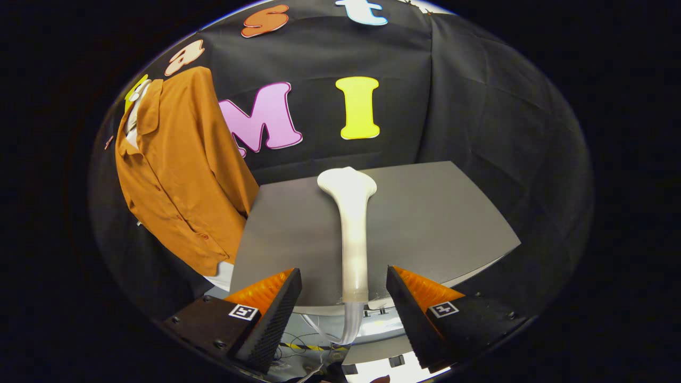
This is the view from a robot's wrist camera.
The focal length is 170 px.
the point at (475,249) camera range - 21.6 centimetres
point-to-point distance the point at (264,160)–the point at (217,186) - 46.6 centimetres
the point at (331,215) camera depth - 31.1 centimetres
